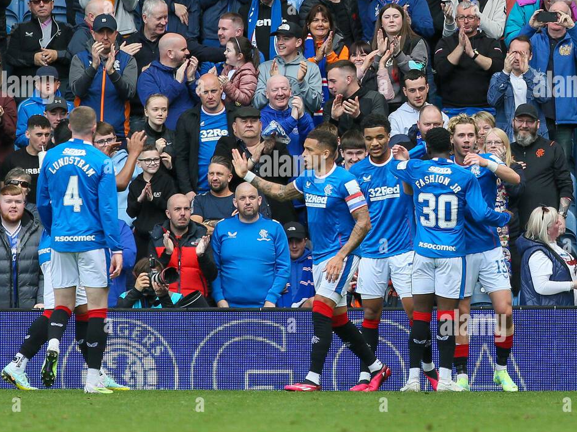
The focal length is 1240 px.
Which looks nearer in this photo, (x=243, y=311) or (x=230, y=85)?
(x=243, y=311)

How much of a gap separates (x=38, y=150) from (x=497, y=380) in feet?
17.9

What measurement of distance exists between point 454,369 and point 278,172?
2.89m

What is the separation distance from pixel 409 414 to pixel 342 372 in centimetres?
303

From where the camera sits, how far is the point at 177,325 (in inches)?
445

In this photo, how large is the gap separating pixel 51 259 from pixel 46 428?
2.64m

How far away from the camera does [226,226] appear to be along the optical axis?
1164 cm

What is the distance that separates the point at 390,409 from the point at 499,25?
6.86 meters

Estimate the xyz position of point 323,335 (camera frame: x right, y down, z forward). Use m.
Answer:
(0.29, 1.00, 10.27)

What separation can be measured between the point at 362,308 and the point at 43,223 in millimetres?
2933

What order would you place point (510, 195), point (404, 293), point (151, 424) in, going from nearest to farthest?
point (151, 424) < point (404, 293) < point (510, 195)

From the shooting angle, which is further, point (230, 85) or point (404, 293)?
point (230, 85)

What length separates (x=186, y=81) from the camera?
14.0 metres

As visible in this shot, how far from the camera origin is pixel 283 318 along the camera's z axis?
11.2 meters

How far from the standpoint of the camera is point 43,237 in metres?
11.2

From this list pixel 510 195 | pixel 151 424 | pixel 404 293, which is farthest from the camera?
pixel 510 195

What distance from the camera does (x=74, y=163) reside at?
968 cm

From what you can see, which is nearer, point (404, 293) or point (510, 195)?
point (404, 293)

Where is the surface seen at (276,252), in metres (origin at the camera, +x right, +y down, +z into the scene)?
(-0.11, 0.34, 11.59)

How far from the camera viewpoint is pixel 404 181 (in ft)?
33.5

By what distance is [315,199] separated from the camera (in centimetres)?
1038

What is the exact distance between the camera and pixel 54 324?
9646 mm

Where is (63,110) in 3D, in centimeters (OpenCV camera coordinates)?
(-244, -115, 1340)
